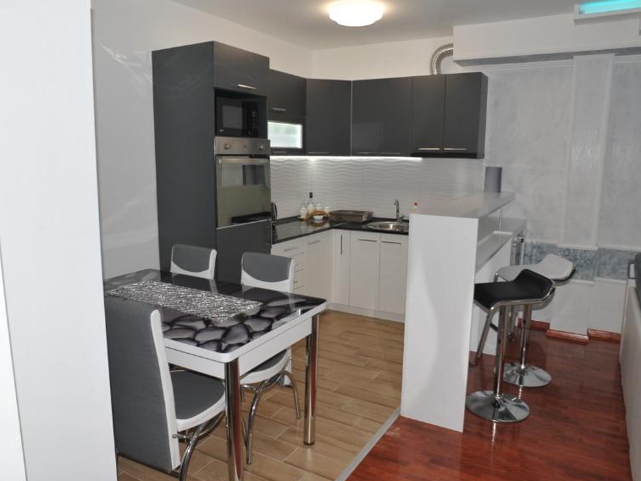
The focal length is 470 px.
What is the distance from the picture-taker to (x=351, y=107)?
511cm

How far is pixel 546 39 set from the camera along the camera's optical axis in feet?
13.6

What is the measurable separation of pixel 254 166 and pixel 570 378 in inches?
119

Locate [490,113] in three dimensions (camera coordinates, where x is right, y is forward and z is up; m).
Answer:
(1.73, 4.76, 1.28)

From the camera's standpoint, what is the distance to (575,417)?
3.14 meters

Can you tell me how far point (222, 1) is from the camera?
3.81 metres

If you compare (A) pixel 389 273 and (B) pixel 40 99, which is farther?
(A) pixel 389 273

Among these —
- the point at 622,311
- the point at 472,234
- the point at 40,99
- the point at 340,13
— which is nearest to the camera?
the point at 40,99

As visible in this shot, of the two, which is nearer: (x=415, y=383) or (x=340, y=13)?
(x=415, y=383)

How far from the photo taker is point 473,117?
177 inches

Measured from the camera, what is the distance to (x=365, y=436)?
2882mm

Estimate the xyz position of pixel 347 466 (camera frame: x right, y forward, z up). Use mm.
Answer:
(149, 2603, -1233)

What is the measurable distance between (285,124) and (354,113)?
858 millimetres

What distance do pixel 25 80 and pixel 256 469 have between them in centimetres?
217

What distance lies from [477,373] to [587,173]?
217cm

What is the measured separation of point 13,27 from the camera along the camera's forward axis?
118 cm

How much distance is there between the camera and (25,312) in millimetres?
1277

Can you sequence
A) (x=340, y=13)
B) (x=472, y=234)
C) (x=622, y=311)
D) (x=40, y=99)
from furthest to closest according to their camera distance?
(x=622, y=311)
(x=340, y=13)
(x=472, y=234)
(x=40, y=99)

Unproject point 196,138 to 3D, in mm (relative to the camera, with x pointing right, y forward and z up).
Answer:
(-940, 3609, 777)

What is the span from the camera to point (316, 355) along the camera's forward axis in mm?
2625

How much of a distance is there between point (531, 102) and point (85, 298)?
4438mm

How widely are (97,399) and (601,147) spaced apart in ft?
14.8
